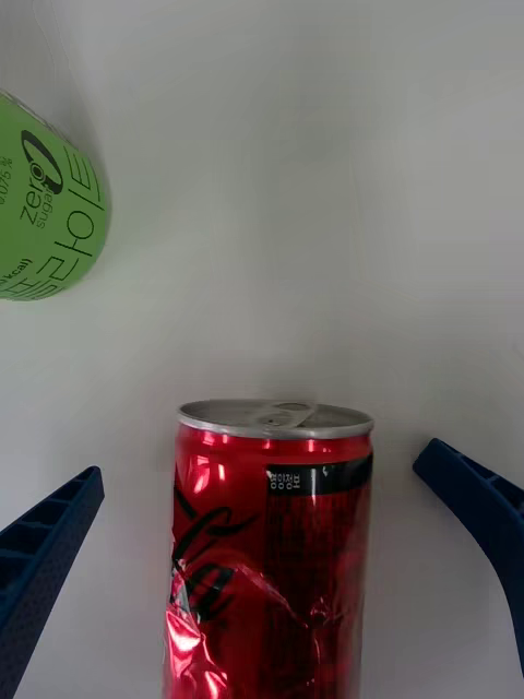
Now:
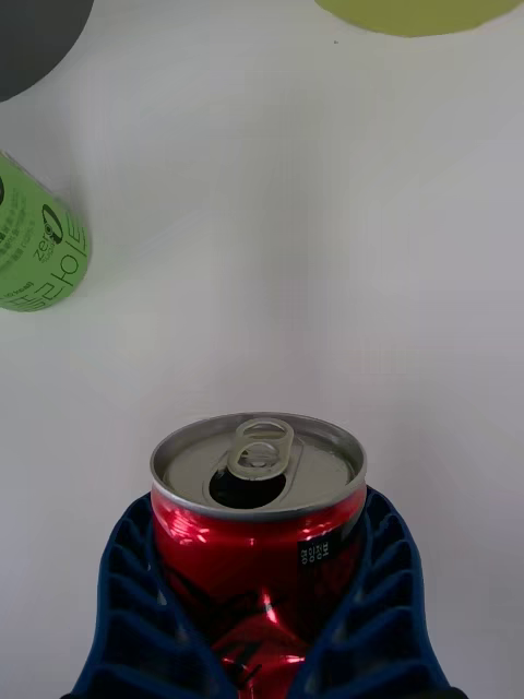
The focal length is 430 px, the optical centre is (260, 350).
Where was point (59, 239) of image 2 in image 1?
[58, 187]
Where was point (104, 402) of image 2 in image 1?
[157, 417]
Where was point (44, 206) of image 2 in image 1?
[23, 134]
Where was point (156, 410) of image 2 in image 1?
hidden
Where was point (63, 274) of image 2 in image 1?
[74, 241]
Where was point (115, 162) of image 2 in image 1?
[125, 62]
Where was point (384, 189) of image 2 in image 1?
out of view
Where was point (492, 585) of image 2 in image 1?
out of view
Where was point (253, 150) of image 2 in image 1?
[335, 4]
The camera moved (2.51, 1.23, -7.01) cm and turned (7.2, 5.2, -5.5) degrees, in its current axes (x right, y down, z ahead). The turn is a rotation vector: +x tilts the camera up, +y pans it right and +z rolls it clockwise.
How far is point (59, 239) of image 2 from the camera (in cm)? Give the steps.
Same point in image 1: (58, 187)
Lens distortion: small
Without the rotation = (58, 187) rotated by (-7.2, -5.2, 5.5) degrees = (32, 220)
Disparity in x = 32 - 59 = -27 px
Pixels from centre = 32 - 260 = -228 px
Depth = (focal length * move right - pixels from centre * move ahead) / disparity = (430 * 2.51 - (-228) * (-7.01)) / (-27) = (1079.3 - 1598.28) / (-27) = -518.98 / (-27) = 19.2 cm
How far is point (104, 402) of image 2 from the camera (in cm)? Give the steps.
Same point in image 1: (157, 417)
Lens distortion: small
Without the rotation = (157, 417) rotated by (-7.2, -5.2, 5.5) degrees = (102, 464)
Disparity in y = 464 - 402 = 62 px
Pixels from centre = 464 - 350 = 114 px
Depth = (focal length * move down - pixels from centre * move ahead) / disparity = (430 * 1.23 - 114 * (-7.01)) / 62 = (528.9 - (-799.14)) / 62 = 1328.04 / 62 = 21.4 cm
